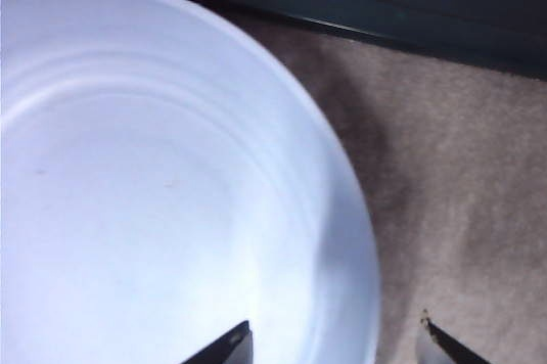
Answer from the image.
Which way is the plate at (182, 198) from the gripper, left or right?
A) right
B) left

B

If the gripper moves 9 centimeters in the direction it points, is it still short of the plate, or not?
A) No
B) Yes

A

Give the up/down error between the gripper's forward axis and the plate, measured in the wrist camera view.
A) 2.8 centimeters up
B) 2.8 centimeters down

A

